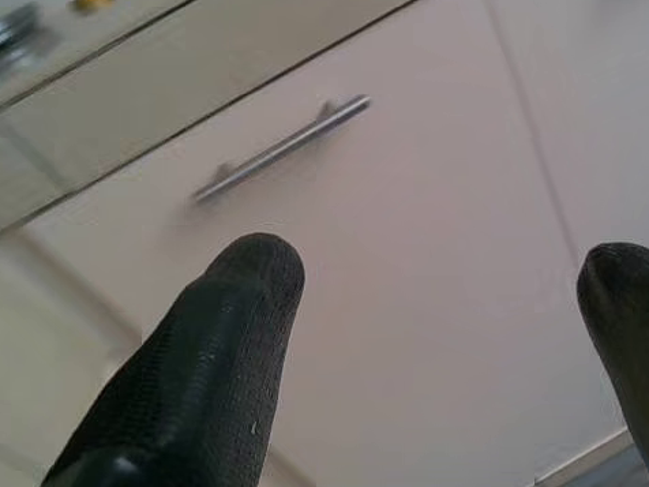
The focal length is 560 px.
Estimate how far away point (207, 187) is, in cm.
42.0
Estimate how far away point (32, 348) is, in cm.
40.8
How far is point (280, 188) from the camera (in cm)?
45.4
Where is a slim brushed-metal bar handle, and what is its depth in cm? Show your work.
Location: (331, 117)
Endpoints: (192, 197), (365, 97)
Size in pixels = √((365 - 192)² + (197 - 97)²) = 200 px
True size ≈ 15.3 cm
Distance from the camera = focal length · true size / size in pixels = 560 · 15.3 / 200 = 42.8 cm
